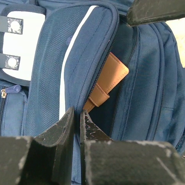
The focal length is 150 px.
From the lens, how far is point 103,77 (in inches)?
7.95

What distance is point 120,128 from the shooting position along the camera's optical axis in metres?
0.220

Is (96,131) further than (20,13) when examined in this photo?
No

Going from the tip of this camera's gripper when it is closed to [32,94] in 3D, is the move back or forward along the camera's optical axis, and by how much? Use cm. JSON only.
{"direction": "forward", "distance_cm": 6.5}

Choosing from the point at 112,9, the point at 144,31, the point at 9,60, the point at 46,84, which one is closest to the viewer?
the point at 112,9

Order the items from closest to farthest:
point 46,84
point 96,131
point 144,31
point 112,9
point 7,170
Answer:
point 7,170, point 96,131, point 112,9, point 46,84, point 144,31

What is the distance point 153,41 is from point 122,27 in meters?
0.050

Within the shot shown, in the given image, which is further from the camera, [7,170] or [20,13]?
[20,13]

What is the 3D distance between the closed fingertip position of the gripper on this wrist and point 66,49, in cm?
8.5

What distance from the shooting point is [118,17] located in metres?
0.153

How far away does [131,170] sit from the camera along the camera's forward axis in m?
0.030

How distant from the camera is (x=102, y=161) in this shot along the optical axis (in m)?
0.031

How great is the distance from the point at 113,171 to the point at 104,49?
12.9 centimetres

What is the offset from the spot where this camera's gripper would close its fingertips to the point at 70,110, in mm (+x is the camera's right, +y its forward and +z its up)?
(-5, -17, 3)

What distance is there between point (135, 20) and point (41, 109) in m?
0.151

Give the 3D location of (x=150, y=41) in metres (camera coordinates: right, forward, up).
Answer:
(0.083, 0.218, 0.073)

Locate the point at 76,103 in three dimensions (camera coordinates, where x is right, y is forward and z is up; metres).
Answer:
(-0.015, 0.142, -0.010)

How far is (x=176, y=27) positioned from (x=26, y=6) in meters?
0.261

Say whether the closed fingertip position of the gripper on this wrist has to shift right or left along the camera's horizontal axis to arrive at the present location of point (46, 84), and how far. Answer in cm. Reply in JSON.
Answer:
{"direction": "left", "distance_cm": 4.8}

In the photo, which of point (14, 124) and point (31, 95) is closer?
point (31, 95)

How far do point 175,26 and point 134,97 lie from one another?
0.163 m

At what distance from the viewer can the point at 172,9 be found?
0.382 ft

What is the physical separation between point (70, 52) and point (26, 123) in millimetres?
128

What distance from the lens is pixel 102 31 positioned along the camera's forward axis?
0.154 meters

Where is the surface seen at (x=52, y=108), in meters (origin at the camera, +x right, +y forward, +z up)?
(-0.051, 0.193, -0.021)

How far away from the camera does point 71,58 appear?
6.90 inches

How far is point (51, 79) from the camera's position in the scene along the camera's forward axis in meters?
0.195
